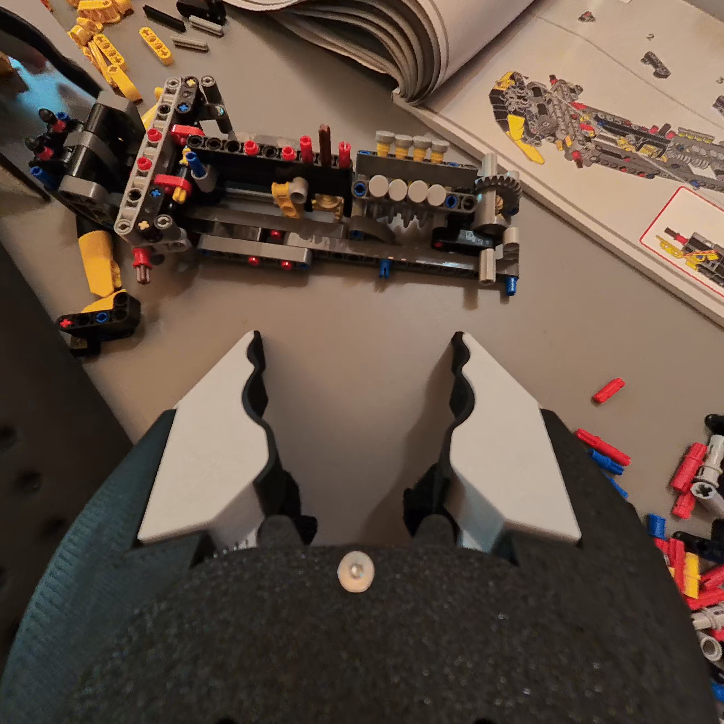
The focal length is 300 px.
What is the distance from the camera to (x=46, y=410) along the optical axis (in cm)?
12.4

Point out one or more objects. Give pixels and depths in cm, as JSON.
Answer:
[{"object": "open instruction booklet", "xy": [587, 98], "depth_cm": 18.4}]

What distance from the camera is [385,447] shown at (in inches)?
5.44

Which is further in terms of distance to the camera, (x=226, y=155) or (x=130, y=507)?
(x=226, y=155)

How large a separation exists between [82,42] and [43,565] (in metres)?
0.295

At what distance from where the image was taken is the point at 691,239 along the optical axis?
0.162 metres

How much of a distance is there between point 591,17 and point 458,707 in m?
0.341

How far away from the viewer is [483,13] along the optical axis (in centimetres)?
15.9

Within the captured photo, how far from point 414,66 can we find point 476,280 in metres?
0.122

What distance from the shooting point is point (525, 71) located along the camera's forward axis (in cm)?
18.8

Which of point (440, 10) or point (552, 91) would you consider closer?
point (440, 10)

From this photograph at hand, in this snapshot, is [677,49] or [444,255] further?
[677,49]

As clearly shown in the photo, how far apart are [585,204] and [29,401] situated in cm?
28.1

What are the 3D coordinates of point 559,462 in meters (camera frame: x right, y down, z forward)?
(0.047, 0.024, 0.072)

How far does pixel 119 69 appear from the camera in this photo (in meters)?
0.181

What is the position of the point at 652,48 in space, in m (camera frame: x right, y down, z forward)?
(0.185, -0.200, 0.193)

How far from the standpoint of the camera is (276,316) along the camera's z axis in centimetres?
15.3

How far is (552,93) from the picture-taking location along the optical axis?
0.602ft
